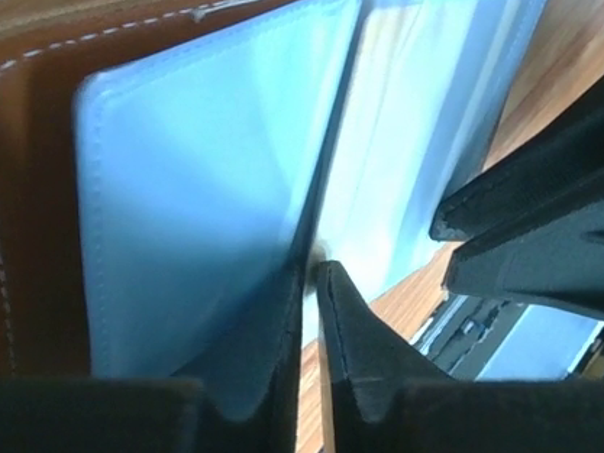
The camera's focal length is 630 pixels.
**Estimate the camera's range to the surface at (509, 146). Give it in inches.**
9.1 in

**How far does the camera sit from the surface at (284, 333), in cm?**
9.7 cm

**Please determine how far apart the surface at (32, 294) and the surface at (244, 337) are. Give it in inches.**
1.3 in

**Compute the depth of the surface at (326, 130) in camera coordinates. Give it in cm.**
12.4 cm

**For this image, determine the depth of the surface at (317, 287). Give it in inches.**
4.9 in

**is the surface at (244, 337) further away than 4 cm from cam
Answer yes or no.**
yes

